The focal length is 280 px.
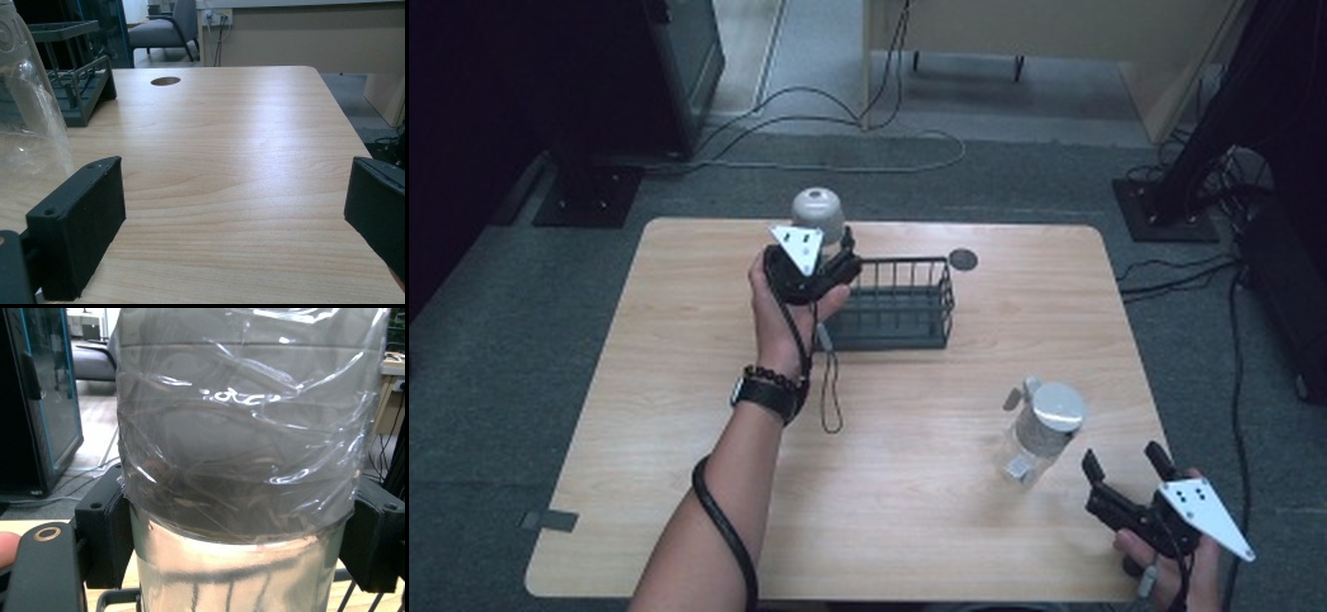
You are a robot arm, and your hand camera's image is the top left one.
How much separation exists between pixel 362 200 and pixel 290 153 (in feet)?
0.53

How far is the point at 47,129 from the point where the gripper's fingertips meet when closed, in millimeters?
80

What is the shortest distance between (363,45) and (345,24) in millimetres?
158

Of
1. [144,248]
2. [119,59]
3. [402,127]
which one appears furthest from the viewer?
[119,59]

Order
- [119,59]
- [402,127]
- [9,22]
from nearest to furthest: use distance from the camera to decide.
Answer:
[9,22], [402,127], [119,59]

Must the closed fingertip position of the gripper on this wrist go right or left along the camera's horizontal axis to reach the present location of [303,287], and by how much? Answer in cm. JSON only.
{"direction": "right", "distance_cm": 3.8}

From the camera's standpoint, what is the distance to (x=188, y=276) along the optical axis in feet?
0.48

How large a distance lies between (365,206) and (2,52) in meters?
0.13

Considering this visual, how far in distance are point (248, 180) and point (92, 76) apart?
0.26 m

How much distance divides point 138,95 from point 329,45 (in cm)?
139.5

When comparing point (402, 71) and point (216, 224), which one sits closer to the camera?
point (216, 224)

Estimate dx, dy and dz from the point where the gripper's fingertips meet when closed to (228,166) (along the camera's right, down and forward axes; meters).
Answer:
(0.009, 0.006, 0.121)

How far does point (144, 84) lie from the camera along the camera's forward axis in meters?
0.46

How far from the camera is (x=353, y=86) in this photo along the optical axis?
2216mm

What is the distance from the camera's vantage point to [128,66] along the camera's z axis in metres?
2.01

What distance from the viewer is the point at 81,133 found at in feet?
1.01

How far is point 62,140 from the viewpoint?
127 millimetres

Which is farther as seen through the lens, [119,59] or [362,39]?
[119,59]

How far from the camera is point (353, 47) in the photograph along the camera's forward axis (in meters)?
1.45

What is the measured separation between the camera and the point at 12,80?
98 millimetres

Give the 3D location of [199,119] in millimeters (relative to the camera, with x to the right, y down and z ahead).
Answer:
(-3, -37, 320)

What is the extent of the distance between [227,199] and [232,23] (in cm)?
147.2

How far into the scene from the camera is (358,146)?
0.24 m

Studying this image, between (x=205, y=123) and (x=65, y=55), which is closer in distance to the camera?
(x=205, y=123)

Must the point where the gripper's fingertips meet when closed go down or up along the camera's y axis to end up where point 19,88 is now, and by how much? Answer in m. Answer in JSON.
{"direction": "up", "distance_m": 0.030}

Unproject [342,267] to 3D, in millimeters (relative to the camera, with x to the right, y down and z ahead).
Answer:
(75, 62, 143)

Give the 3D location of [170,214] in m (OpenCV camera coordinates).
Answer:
(-0.022, 0.043, 0.189)
